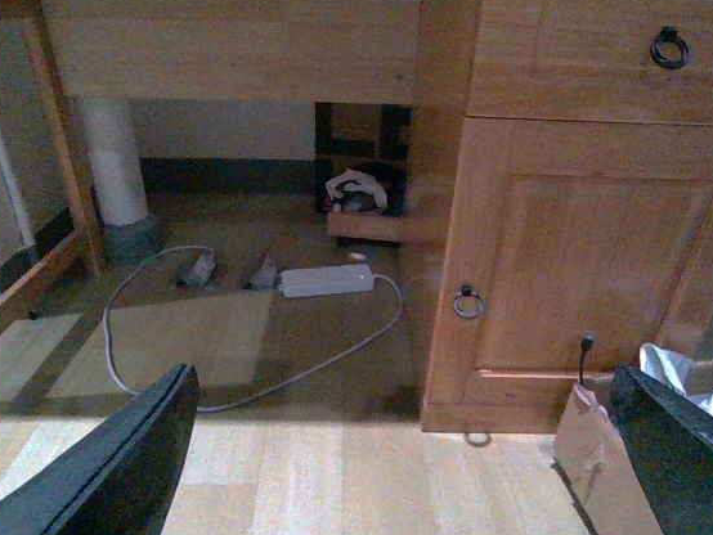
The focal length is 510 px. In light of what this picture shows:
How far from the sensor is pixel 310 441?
31.80 inches

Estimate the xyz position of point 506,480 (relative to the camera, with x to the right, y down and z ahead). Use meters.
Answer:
(0.221, 0.315, 0.756)

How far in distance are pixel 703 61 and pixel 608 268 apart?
0.873ft

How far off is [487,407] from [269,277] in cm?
58.6

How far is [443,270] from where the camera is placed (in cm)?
70.0

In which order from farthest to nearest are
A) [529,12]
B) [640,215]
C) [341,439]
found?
[341,439], [640,215], [529,12]

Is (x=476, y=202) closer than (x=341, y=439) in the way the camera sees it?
Yes

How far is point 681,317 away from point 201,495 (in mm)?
730

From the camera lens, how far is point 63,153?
3.780 ft

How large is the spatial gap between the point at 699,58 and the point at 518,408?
1.734 ft

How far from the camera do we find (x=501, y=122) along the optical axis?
58.8 centimetres

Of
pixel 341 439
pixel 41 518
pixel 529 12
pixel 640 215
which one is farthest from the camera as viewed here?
pixel 341 439

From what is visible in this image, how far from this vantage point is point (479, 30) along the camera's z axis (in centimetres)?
53.7

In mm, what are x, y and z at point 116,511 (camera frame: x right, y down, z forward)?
(-34, 35, 73)

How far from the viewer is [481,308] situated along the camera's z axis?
0.72m

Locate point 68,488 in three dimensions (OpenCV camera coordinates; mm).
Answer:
(-38, 29, 67)

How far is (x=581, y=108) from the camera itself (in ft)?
1.89

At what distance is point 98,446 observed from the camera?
74 mm

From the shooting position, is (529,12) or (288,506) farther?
(288,506)

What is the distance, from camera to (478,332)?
73.7 centimetres

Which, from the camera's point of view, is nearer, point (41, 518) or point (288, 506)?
point (41, 518)

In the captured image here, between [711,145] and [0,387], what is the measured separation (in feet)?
3.70

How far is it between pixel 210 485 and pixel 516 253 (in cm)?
54.1
